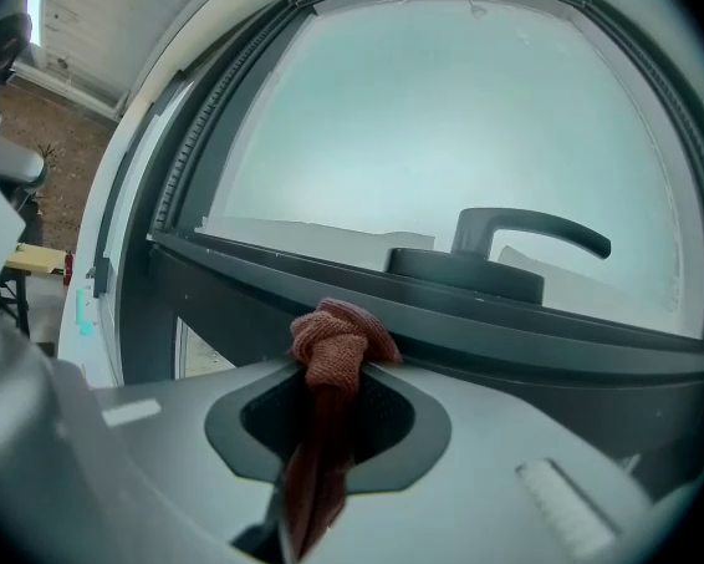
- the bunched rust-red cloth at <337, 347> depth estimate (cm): 8.8
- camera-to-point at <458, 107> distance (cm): 14.9
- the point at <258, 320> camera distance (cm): 13.0
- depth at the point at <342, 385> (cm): 8.3
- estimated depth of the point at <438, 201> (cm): 15.8
